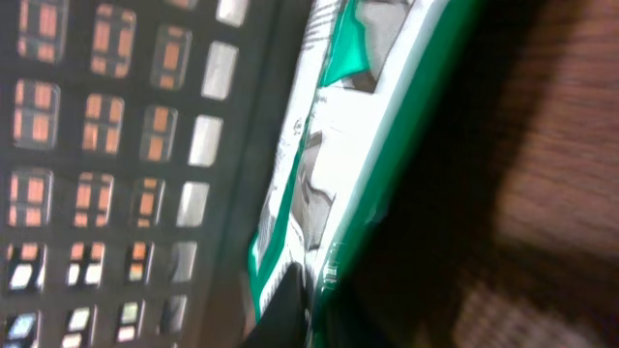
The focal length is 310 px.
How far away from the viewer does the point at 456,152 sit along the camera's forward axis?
0.087 m

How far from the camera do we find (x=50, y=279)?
149 mm

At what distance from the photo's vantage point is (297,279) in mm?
85

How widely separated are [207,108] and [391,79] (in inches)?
4.54

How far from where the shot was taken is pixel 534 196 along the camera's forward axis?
0.222 feet

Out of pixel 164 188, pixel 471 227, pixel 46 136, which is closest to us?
pixel 471 227

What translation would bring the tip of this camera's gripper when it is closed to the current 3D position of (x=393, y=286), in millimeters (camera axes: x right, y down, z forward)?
(28, 2, 6)

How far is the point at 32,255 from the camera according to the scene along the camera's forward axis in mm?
142

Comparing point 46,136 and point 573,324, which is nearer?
point 573,324

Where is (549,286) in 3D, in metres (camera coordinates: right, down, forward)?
(0.049, 0.023, 0.063)

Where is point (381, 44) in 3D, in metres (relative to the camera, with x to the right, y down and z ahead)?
(0.017, -0.029, 0.072)

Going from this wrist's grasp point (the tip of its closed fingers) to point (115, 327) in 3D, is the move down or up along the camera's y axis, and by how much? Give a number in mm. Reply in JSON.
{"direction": "down", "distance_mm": 52}

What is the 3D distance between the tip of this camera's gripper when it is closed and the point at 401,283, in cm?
3.0

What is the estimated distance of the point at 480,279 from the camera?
76mm

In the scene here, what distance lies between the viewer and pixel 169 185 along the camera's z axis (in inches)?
6.37

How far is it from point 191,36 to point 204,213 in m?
0.093

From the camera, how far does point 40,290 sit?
0.149 metres

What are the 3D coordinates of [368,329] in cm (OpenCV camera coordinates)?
(1.2, 3.1, 6.2)

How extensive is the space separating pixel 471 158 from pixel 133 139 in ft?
0.460

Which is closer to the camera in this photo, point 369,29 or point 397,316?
point 369,29

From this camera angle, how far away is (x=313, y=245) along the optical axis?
3.29 inches

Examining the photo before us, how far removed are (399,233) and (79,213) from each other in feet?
0.471

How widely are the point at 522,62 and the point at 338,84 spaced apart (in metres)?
0.045

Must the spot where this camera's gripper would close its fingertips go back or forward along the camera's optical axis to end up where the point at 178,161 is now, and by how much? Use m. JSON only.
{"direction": "forward", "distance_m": 0.065}

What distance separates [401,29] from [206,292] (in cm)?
19.1

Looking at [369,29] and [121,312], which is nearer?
[369,29]

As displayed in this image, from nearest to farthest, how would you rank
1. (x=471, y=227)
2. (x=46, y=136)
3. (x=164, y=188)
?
(x=471, y=227)
(x=46, y=136)
(x=164, y=188)
